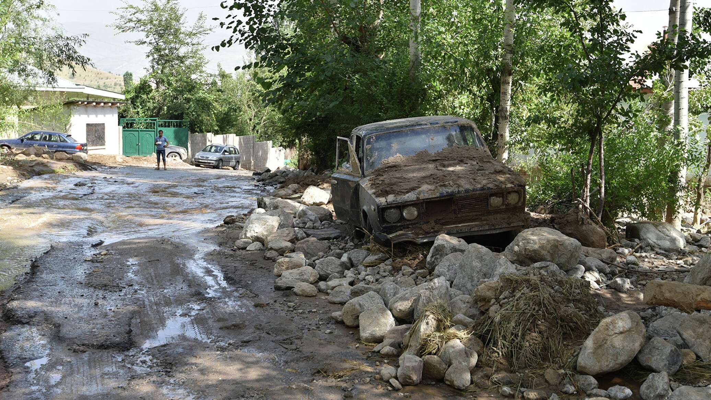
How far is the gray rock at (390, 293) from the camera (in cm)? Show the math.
Endpoints: (400, 287), (385, 305)
Physical size ≈ 23.3 cm
Apparent size = √((400 - 385)² + (305 - 287)²) = 23 px
Focal length ≈ 640 px
Distance = focal length · physical size / apparent size = 640 · 23.3 / 23 = 648.3 cm
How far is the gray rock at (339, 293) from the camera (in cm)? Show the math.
Endpoints: (327, 297), (352, 297)
Physical size ≈ 26.7 cm
Apparent size = 352 - 327 = 25 px
Distance = focal length · physical size / apparent size = 640 · 26.7 / 25 = 683.5 cm
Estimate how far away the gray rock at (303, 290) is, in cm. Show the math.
Endpoints: (293, 287), (318, 291)
Physical size ≈ 27.5 cm
Apparent size = √((318 - 293)² + (291 - 287)²) = 25 px
Distance = focal length · physical size / apparent size = 640 · 27.5 / 25 = 704.0 cm
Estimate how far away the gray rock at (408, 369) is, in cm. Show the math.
Endpoints: (410, 354), (410, 385)
Physical size ≈ 22.5 cm
Apparent size = 385 - 354 = 31 px
Distance = focal length · physical size / apparent size = 640 · 22.5 / 31 = 464.5 cm
